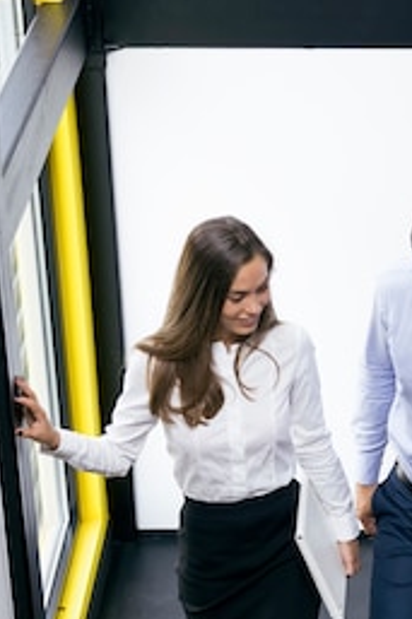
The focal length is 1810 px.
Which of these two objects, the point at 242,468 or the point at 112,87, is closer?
the point at 242,468

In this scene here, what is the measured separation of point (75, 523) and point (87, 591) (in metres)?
0.31

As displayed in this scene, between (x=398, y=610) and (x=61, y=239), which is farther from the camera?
(x=61, y=239)

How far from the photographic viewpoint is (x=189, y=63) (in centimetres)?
551

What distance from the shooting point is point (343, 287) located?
5.80 m

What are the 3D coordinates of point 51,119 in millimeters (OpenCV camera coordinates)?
(-399, -494, 4751)

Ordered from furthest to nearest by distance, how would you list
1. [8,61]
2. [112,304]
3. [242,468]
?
[112,304] > [8,61] > [242,468]

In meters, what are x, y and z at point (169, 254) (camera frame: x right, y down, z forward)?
(-0.11, -0.18, 5.77)

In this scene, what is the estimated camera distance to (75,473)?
5.90m

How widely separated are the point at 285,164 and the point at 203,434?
1.87m

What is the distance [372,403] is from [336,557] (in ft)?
1.23

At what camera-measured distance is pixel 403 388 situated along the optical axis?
4.12 meters

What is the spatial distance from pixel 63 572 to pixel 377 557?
167cm

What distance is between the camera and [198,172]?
223 inches

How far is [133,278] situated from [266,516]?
6.20 feet

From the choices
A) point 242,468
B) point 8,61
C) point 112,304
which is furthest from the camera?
point 112,304

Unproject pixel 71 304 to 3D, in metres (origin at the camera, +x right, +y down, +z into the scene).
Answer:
(-0.41, -0.01, 5.56)

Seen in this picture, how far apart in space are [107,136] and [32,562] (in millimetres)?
1916

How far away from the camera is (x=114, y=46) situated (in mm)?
5490

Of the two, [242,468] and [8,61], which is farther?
[8,61]

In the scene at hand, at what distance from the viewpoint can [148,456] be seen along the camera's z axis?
6.10 metres

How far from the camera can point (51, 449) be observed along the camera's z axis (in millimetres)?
4037

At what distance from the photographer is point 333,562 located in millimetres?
4196
